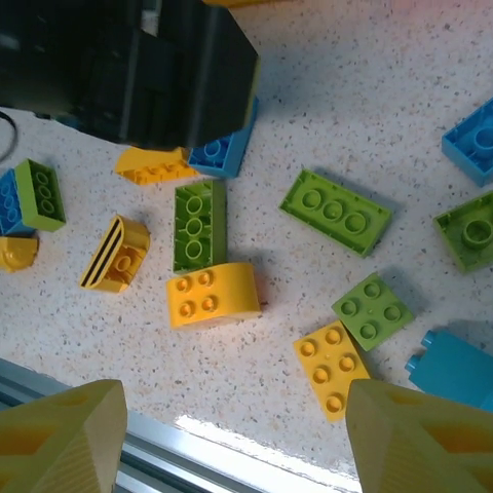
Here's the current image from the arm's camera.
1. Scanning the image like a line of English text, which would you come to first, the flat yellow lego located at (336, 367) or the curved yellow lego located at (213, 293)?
the curved yellow lego
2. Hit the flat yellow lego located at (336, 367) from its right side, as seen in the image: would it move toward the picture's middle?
yes
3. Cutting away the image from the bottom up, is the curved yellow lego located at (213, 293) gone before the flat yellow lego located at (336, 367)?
no
